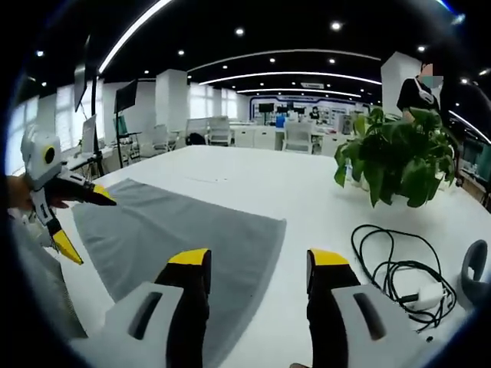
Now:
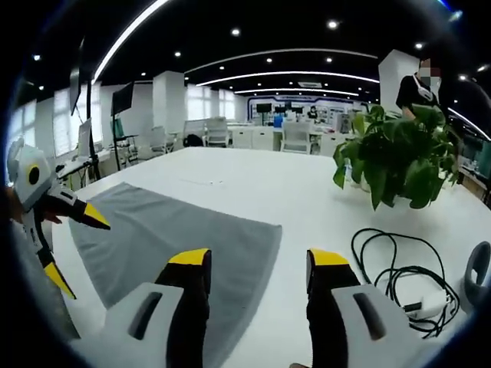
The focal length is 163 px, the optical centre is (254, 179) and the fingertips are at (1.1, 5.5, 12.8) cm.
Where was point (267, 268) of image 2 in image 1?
[271, 261]
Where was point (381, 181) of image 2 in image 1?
[379, 178]
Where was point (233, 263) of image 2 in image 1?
[238, 256]
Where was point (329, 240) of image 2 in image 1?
[330, 236]
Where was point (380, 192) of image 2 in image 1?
[378, 189]
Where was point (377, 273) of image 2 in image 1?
[375, 265]
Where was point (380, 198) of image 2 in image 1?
[378, 195]
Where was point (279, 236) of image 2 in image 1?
[283, 231]
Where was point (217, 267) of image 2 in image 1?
[222, 262]
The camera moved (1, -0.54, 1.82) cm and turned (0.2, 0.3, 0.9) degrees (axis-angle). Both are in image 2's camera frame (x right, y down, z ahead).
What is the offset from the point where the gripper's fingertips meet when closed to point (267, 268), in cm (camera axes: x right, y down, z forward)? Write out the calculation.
Match in image 1: (271, 261)
Lens distortion: too large to triangulate
Depth ≈ 23.3 cm
Right of the camera ≈ 2.0 cm
Down from the camera ≈ 14.5 cm
From the fingertips = (right, down, depth) − fingertips = (2.0, 14.5, 23.3) − (1.1, 5.5, 12.8) = (0.9, 9.0, 10.5) cm
Would closing now pinch that exact spot? no
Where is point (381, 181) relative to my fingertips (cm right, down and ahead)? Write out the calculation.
Match in image 1: (379, 178)
Lens distortion: too large to triangulate
Depth ≈ 24.7 cm
Right of the camera ≈ 24.9 cm
Down from the camera ≈ 0.4 cm
From the fingertips = (right, down, depth) − fingertips = (24.9, 0.4, 24.7) − (1.1, 5.5, 12.8) = (23.8, -5.1, 11.9) cm
Would closing now pinch that exact spot? no
